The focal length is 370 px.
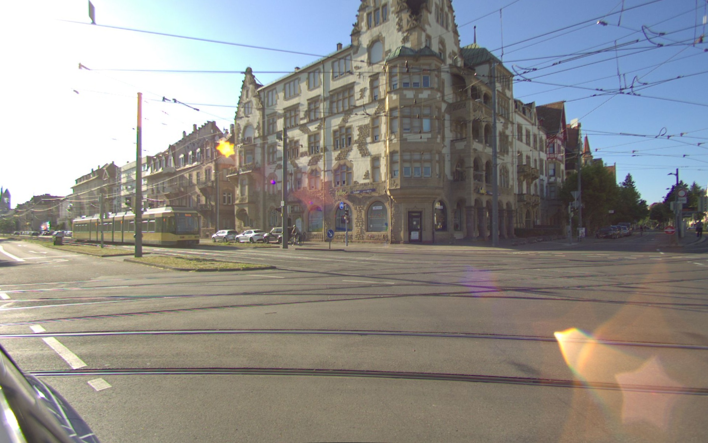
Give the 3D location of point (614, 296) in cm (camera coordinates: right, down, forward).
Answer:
(528, 146, 730)

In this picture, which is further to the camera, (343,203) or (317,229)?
(317,229)

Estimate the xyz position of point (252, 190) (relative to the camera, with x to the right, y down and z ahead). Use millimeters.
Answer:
(-12050, -3659, 46317)

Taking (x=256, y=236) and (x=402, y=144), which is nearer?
(x=402, y=144)

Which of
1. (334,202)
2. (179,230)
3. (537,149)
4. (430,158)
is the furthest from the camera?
(537,149)

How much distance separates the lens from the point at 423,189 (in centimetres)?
3018

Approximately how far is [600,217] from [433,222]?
40.9 meters

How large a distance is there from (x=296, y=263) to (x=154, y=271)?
5.03 meters

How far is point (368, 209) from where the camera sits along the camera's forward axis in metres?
34.2

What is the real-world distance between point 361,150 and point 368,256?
723 inches

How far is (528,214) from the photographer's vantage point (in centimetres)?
5148

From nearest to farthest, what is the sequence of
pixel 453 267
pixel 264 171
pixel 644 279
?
pixel 644 279, pixel 453 267, pixel 264 171

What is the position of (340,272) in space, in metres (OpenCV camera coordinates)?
(-0.24, 1.60, 11.70)

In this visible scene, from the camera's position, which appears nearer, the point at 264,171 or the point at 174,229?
the point at 174,229

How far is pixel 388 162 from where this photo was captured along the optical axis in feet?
101

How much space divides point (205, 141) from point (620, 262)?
54.5 meters

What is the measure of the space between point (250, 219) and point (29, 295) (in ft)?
131

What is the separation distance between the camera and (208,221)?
182 feet

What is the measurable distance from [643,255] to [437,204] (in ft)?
64.0

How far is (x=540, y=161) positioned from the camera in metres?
56.1

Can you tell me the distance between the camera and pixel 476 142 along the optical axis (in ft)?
111

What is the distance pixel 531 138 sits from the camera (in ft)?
171

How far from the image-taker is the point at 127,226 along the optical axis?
3652 centimetres
